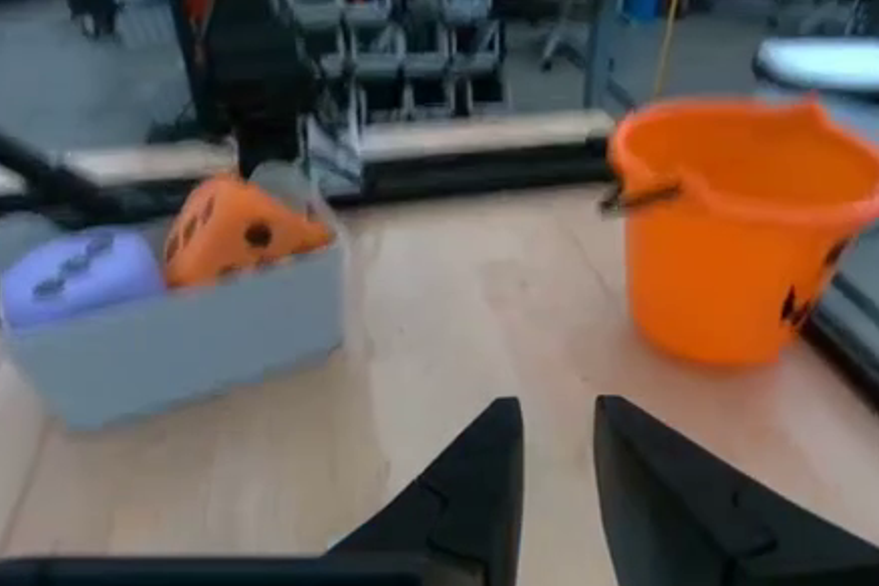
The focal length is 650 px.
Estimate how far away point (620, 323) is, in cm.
46.9
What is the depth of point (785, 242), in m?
0.344
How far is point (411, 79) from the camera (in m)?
2.114
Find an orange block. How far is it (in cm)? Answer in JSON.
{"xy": [236, 228], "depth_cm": 38.4}
